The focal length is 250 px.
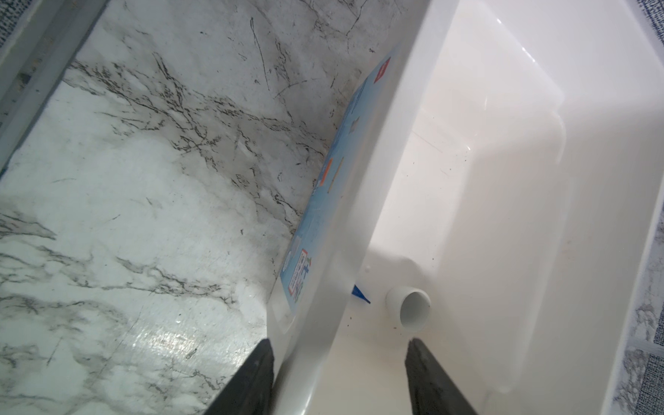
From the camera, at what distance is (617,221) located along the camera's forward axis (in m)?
0.189

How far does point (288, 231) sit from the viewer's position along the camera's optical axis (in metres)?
0.257

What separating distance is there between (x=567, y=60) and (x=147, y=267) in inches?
14.41

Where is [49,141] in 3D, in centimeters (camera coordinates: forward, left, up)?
(19.4, 21.0, 4.6)

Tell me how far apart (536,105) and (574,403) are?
229mm

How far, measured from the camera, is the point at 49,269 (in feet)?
0.643

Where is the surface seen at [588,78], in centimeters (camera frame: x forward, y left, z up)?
(18.6, -19.6, 9.2)

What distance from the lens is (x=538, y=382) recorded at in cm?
19.7

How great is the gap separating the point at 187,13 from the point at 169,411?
327 millimetres

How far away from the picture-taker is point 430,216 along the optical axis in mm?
310

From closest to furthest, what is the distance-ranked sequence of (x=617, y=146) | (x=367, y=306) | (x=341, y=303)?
1. (x=341, y=303)
2. (x=617, y=146)
3. (x=367, y=306)

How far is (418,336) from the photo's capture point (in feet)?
1.012

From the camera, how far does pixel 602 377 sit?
16.8 centimetres

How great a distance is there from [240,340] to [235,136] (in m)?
0.184

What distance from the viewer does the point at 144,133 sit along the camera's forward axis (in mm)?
213

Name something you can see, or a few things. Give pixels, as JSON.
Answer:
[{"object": "short white plastic cup", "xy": [409, 307]}]

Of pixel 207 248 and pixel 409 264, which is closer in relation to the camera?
pixel 207 248

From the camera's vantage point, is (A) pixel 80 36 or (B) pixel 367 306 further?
(B) pixel 367 306
